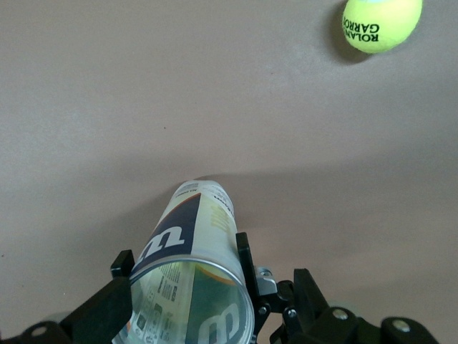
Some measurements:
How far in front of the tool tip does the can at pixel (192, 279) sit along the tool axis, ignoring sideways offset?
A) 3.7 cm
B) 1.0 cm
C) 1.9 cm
A)

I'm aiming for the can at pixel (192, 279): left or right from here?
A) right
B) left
B)

